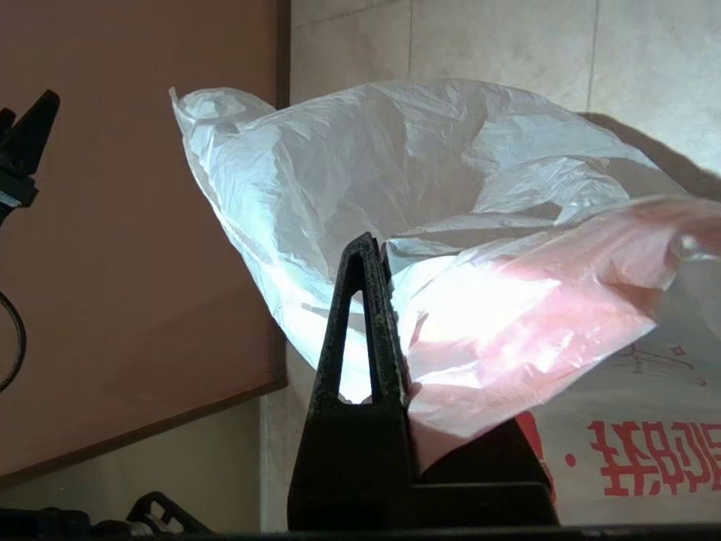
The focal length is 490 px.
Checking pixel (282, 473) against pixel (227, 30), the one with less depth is pixel (227, 30).
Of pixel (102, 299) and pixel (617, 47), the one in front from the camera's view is pixel (617, 47).
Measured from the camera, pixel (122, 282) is 0.818 m away.
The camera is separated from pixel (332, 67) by 0.970 m.
